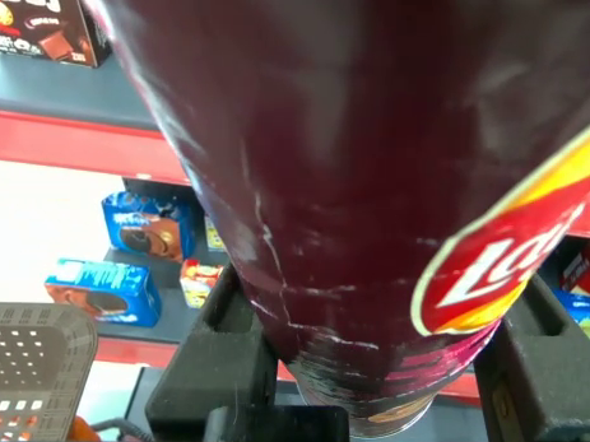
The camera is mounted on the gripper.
**Question:** What's the camera depth reading for the point at [63, 152]?
1) 0.56 meters 2) 1.42 meters 3) 0.35 meters 4) 0.89 meters
**Answer:** 3

**Question:** Which of the two, the point at [5, 142] or the point at [185, 212], is further from the camera?
1) the point at [185, 212] 2) the point at [5, 142]
**Answer:** 1

**Question:** Which of the point at [138, 190] and the point at [75, 322] is the camera farther from?
1) the point at [138, 190] 2) the point at [75, 322]
**Answer:** 1

**Question:** Give an estimate of the distance between the point at [73, 373] and the point at [5, 142].
1) 0.35 meters 2) 0.11 meters 3) 0.20 meters
**Answer:** 3

**Question:** Depth estimate for the point at [124, 422], please.
1) 0.51 meters 2) 0.86 meters
**Answer:** 2

**Question:** How far back from the lens is the point at [73, 373]?
1) 0.44 meters 2) 0.26 meters 3) 0.76 meters 4) 1.31 meters
**Answer:** 2

